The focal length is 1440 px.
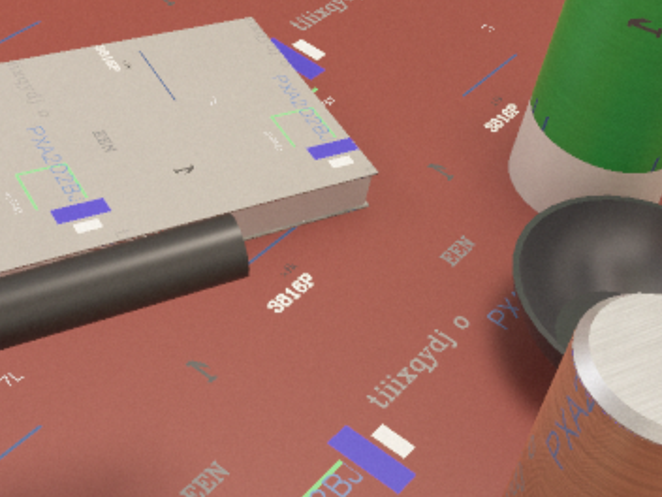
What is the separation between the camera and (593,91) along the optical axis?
631 mm

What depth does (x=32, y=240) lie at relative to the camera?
582 millimetres

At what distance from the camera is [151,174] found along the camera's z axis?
0.623 metres

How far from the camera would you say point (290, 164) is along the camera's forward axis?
64.4 cm

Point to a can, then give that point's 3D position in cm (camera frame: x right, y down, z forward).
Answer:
(623, 467), at (9.1, 6.8, 44.7)

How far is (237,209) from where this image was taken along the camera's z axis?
617 millimetres

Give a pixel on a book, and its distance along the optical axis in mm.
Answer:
(126, 145), 633 mm

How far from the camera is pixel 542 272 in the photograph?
0.632 metres

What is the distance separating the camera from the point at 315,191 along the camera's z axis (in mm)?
639

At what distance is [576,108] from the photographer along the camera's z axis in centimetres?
64.2
